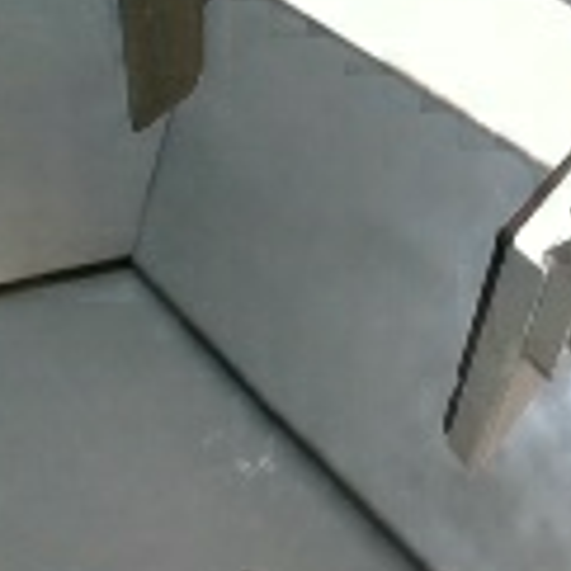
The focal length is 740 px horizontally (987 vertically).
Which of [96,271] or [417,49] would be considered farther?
[417,49]

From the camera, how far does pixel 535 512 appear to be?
397 mm

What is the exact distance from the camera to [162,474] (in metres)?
0.41

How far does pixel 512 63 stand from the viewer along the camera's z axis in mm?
592

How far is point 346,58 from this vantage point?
1.853 feet

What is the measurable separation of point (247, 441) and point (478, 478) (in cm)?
13.7

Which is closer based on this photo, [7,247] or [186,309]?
[7,247]

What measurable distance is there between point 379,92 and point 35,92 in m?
0.24

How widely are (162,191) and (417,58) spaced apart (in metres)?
0.23

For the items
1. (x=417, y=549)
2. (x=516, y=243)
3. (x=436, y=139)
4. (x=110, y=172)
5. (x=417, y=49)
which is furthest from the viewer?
(x=417, y=49)

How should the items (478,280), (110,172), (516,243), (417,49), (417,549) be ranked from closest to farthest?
1. (516,243)
2. (417,549)
3. (478,280)
4. (110,172)
5. (417,49)

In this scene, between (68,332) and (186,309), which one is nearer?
(68,332)

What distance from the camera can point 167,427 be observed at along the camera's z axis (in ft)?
1.43

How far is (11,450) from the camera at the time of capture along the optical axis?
382mm

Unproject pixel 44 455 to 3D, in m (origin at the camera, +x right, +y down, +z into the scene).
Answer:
(-0.129, 0.068, 0.386)

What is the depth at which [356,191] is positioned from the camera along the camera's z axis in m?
0.51

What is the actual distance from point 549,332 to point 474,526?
0.32 metres

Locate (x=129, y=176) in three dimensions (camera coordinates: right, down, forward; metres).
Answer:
(-0.117, -0.060, 0.558)

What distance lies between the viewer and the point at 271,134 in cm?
55.5

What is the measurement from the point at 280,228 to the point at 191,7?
1.254 ft

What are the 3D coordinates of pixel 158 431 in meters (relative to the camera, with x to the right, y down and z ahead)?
(-0.075, 0.065, 0.430)

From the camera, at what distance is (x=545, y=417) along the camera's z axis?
1.364ft

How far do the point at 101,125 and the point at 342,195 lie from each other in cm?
18.1
